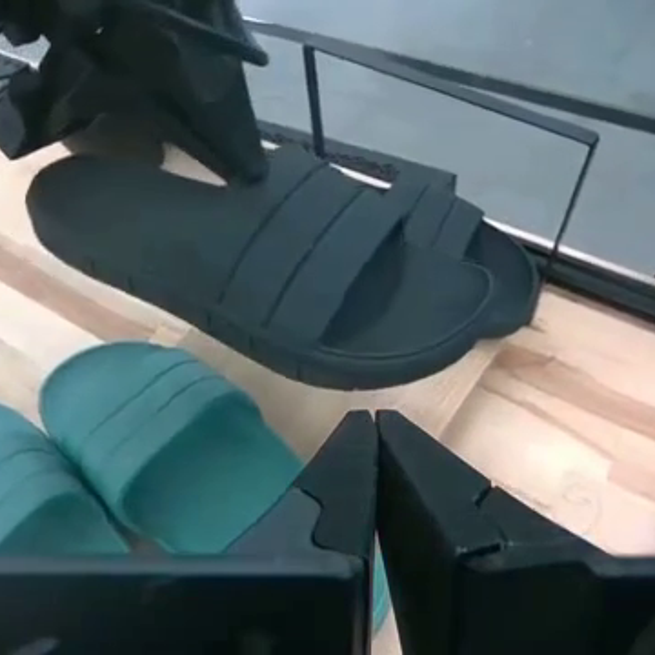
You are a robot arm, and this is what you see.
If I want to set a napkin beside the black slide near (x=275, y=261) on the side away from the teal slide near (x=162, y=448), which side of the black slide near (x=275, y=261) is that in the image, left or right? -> right
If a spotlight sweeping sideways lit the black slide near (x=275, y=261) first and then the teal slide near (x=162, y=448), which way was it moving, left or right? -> left
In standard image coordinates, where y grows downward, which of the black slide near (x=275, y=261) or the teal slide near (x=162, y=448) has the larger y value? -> the teal slide
